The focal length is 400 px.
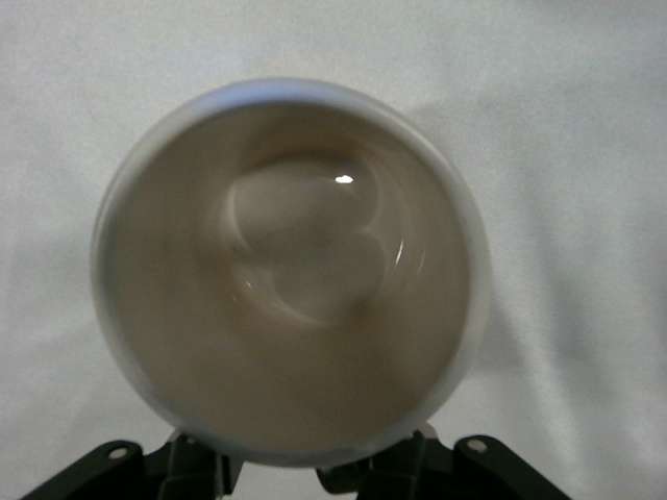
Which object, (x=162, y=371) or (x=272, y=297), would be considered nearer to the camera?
(x=162, y=371)

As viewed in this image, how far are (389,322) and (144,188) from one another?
0.343 ft

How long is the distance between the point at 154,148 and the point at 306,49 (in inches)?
3.92

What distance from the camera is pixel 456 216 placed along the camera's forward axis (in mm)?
180

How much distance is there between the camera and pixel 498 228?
196 mm

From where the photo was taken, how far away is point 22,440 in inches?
8.75

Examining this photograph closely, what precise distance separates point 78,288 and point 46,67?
105mm

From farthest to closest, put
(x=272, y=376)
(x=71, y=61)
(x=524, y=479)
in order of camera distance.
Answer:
(x=71, y=61) → (x=272, y=376) → (x=524, y=479)

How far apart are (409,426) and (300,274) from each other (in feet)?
0.266

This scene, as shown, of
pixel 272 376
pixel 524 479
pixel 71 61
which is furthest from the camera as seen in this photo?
pixel 71 61

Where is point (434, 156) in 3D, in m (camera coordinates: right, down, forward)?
(0.042, -0.041, 0.173)

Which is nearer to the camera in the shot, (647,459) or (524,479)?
(524,479)

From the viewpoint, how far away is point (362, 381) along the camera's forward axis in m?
0.134

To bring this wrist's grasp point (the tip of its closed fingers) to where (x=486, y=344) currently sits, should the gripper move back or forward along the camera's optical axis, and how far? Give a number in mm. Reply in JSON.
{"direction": "forward", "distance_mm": 44}

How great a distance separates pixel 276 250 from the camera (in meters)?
0.174

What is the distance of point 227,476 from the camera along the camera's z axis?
11.6cm

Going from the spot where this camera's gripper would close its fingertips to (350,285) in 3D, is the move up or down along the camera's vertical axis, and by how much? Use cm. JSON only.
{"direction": "up", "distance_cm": 4.5}

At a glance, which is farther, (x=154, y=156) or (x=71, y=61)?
(x=71, y=61)

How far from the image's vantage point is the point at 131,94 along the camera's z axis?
0.601ft

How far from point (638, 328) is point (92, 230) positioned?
0.278 meters

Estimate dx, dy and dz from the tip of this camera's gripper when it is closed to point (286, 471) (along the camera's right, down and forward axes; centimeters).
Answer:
(-1.7, 6.0, 5.5)

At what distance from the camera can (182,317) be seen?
0.129m

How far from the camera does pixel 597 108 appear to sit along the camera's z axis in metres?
0.180

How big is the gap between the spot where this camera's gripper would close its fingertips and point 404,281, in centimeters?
6.3

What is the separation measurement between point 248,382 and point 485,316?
11.8 centimetres

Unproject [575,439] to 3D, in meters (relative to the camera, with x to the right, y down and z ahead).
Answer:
(0.129, 0.101, 0.215)

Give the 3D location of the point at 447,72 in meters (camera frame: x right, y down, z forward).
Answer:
(0.049, -0.079, 0.177)
